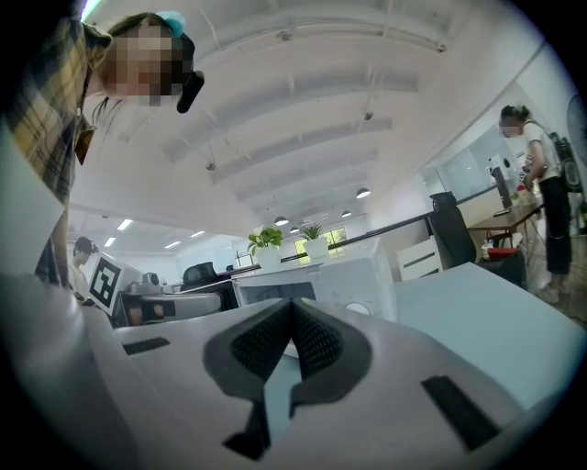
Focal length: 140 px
depth reading for the surface at (360, 162) (meters) = 4.20
farther from lens, the surface at (276, 304) or the surface at (322, 162) = surface at (322, 162)
the surface at (317, 152)–the surface at (343, 176) distance (meters) = 1.60
Distance (the surface at (293, 118), the surface at (304, 175)) (meters) = 2.04
distance camera to the surface at (317, 152) (meters) = 3.63
depth at the surface at (304, 175) (meters) = 4.41
the surface at (360, 162)–the surface at (322, 162) distance (meters) = 1.43
